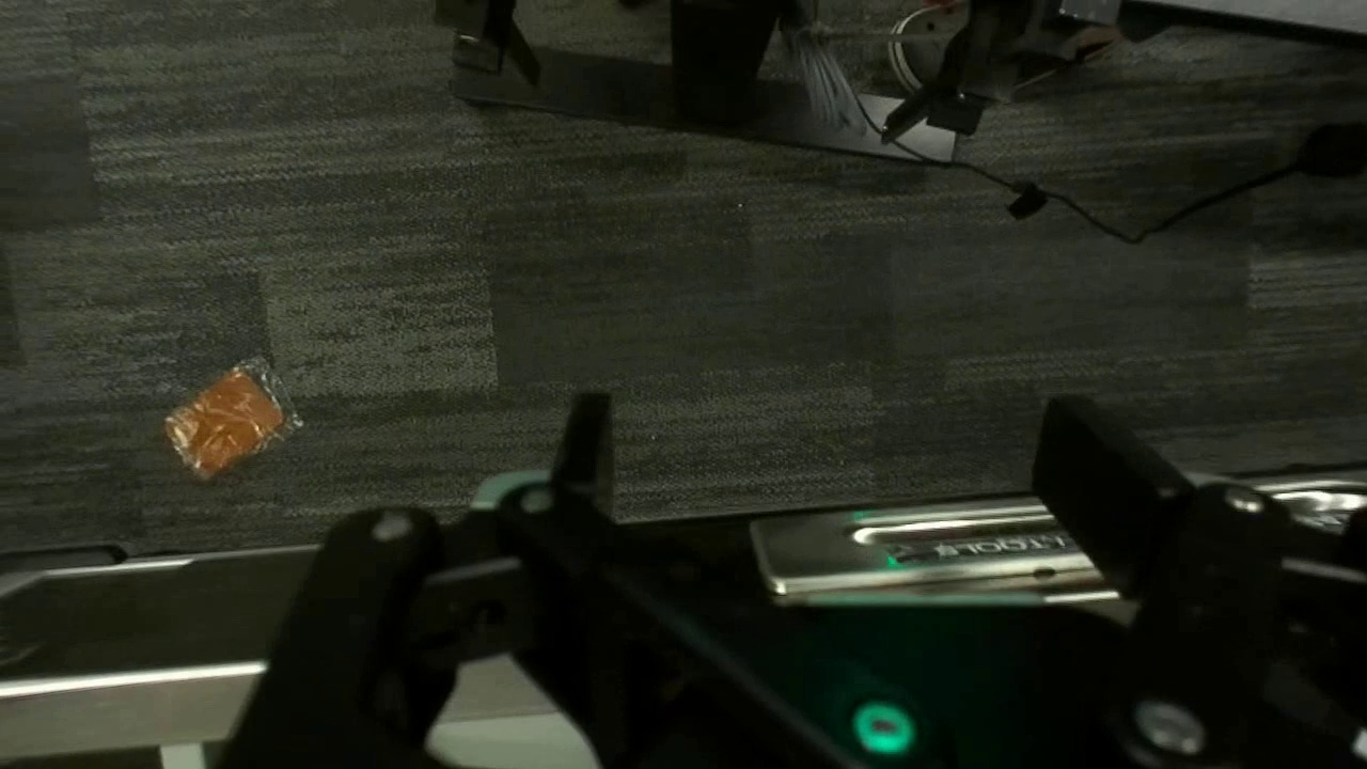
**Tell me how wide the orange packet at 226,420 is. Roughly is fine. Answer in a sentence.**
The orange packet at 226,420 is roughly 12 centimetres across.

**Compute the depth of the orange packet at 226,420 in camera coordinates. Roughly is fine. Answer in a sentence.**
The depth of the orange packet at 226,420 is 118 centimetres.

